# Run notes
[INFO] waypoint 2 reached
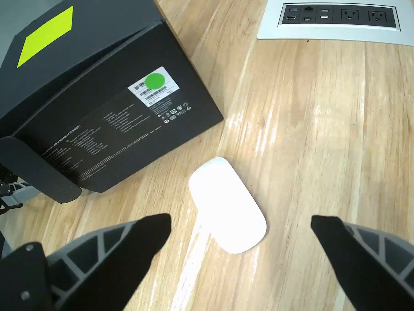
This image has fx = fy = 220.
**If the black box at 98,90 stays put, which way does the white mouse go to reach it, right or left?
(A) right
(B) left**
B

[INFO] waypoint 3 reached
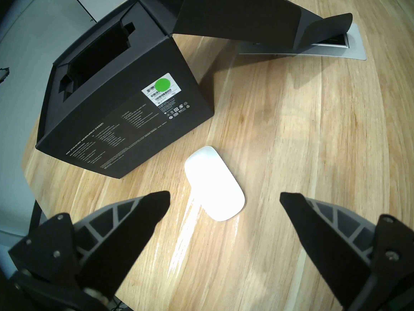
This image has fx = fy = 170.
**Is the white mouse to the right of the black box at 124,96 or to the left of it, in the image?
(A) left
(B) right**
B

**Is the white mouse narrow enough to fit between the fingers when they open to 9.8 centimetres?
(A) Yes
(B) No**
A

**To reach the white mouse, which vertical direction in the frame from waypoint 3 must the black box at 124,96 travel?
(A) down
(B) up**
A

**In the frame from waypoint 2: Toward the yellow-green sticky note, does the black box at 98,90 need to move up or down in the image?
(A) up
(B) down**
A

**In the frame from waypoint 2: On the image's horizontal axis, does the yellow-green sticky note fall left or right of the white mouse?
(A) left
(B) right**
A

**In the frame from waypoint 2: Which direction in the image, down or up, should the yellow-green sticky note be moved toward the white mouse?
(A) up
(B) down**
B

